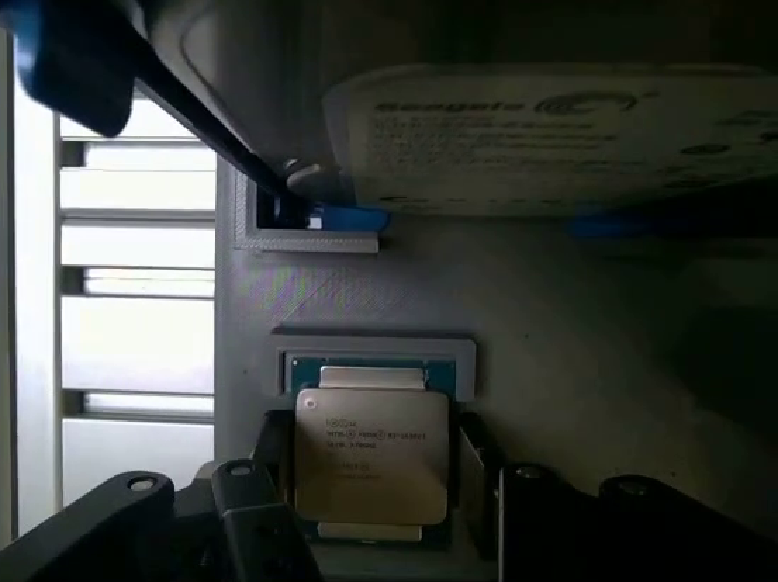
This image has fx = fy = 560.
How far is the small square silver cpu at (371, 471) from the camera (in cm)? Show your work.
Physical size ~ 3.5 cm
Endpoints: (370, 523), (373, 388)
Size in pixels = sqrt((373 - 370)**2 + (523 - 388)**2) = 135 px
Depth = focal length * physical size / size in pixels = 560 * 3.5 / 135 = 14.5 cm
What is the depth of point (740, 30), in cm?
3.3
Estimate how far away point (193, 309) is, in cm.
16.9
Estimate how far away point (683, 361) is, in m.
0.155
